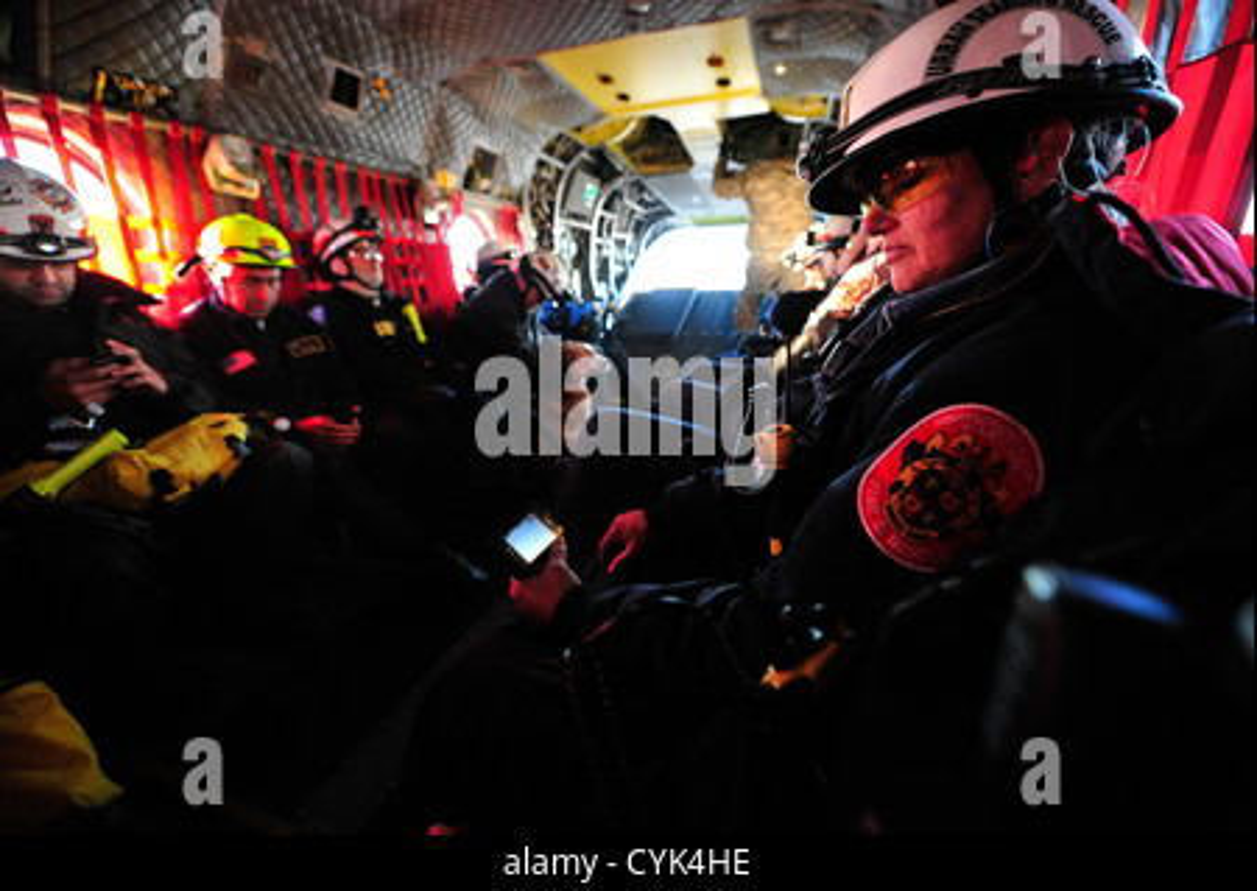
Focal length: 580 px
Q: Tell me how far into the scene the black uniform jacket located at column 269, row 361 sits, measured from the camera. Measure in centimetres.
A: 125.3
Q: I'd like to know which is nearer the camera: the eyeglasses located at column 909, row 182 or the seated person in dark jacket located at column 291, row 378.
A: eyeglasses
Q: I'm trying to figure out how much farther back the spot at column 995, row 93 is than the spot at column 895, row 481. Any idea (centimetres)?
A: 6.3
